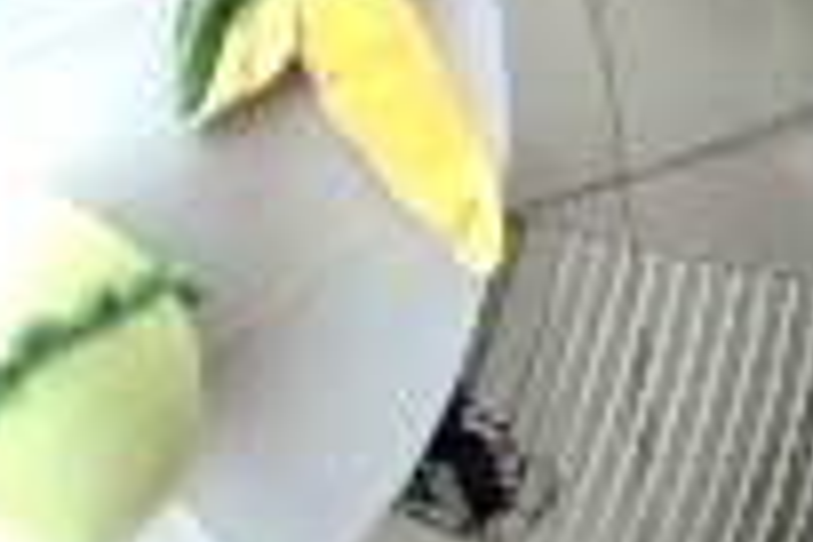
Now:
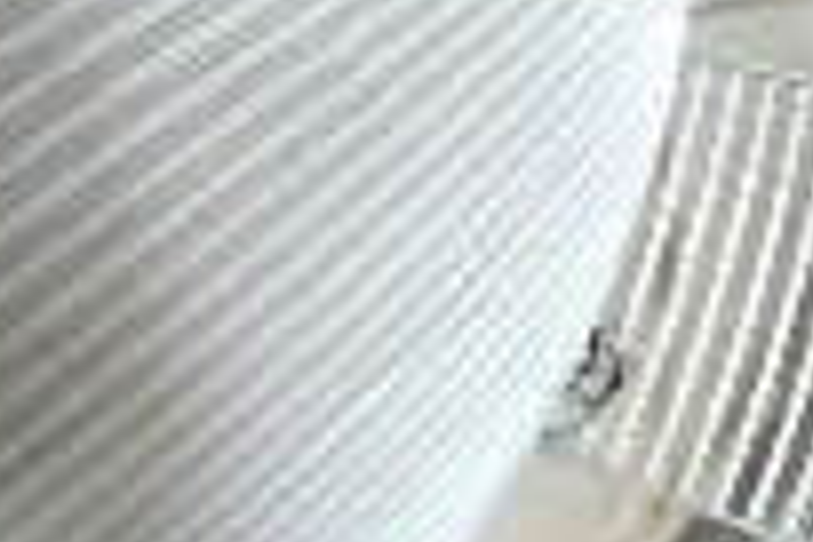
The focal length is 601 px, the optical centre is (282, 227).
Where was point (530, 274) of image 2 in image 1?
[357, 467]
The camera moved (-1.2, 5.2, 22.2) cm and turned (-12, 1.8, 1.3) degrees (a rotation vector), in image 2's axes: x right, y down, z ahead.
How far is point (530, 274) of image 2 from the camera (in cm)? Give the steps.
Same point in image 1: (357, 467)
Lens distortion: too large to triangulate
Depth ~ 10.1 cm
